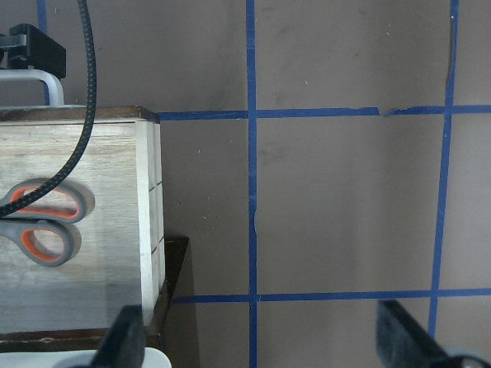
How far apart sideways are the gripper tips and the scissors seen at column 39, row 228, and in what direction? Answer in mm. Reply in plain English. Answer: About 187 millimetres left, I think.
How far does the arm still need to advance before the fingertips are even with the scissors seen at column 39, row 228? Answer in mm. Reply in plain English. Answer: That'd be 187 millimetres.
